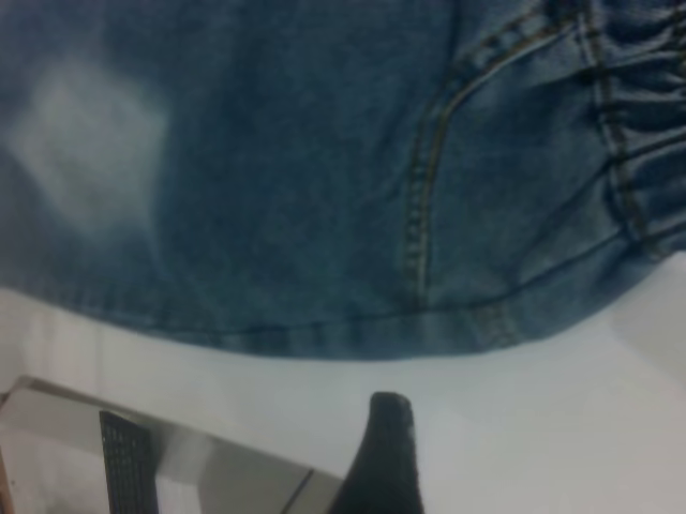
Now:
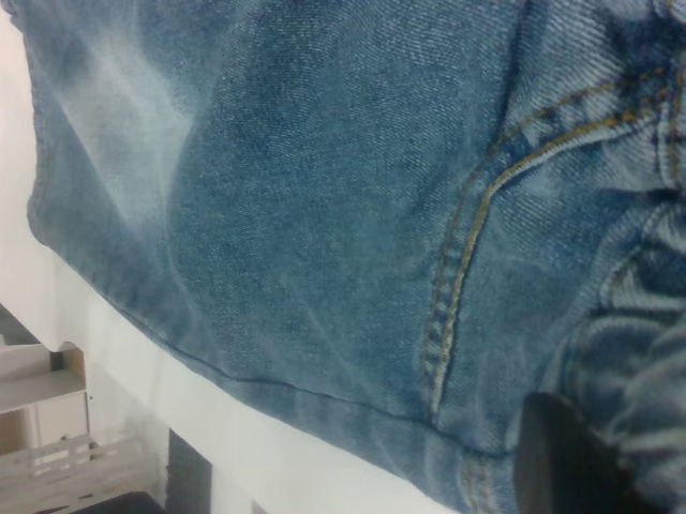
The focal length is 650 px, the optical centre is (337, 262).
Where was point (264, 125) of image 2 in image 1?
[245, 103]
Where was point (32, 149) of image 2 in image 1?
out of view
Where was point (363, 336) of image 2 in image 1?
[350, 259]
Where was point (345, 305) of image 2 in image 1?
[331, 239]
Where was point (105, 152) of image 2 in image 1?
[62, 174]
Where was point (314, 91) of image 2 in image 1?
[287, 68]
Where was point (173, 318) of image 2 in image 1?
[157, 305]
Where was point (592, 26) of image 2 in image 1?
out of view
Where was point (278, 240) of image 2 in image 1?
[262, 201]
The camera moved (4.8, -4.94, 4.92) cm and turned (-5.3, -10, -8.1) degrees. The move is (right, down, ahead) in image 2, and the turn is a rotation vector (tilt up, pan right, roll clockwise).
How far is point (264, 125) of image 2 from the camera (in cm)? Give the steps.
Same point in image 1: (245, 103)
Lens distortion: small
Corrected for the turn = (245, 103) rotated by (5.3, 10, 8.1) degrees = (386, 35)
Parallax in x = 386 - 264 = 122 px
Pixels from centre = 386 - 337 = 49 px
Depth = (focal length * move right - pixels from centre * move ahead) / parallax = (650 * 4.8 - 49 * 4.92) / 122 = (3120 - 241.08) / 122 = 2878.92 / 122 = 23.6 cm
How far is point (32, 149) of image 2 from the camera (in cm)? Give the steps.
Same point in image 1: out of view, so can't triangulate
Depth by eye ~ 51.2 cm
